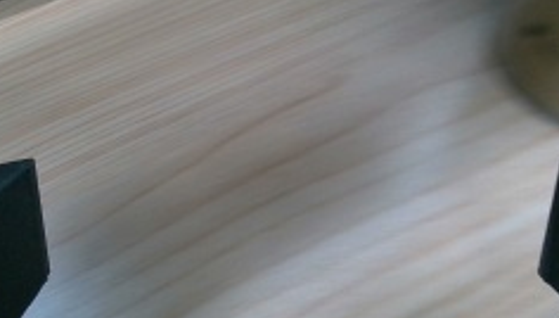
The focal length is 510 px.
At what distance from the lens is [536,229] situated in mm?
134

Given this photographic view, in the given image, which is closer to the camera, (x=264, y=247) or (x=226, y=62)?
(x=264, y=247)

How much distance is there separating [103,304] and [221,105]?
0.06 metres

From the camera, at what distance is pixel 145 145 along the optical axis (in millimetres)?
132

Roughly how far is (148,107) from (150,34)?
25 millimetres

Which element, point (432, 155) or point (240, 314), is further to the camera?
point (432, 155)

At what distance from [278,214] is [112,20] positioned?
0.08 m

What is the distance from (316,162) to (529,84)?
2.58 inches

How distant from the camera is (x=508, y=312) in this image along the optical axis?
4.85 inches

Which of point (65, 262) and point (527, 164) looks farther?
point (527, 164)

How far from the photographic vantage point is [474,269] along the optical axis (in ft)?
0.42

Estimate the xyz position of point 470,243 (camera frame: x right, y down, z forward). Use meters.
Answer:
(0.046, 0.020, 0.130)

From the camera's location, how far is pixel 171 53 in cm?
14.6

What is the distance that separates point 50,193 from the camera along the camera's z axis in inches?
4.85

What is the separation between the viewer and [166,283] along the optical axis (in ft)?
0.38

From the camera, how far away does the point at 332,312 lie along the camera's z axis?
118 millimetres

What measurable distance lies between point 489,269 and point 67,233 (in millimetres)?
101

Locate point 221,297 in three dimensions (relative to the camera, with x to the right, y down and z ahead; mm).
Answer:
(-13, 31, 117)

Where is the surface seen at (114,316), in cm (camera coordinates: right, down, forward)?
(-3.7, 3.5, 11.2)

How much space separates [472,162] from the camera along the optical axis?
14.0cm
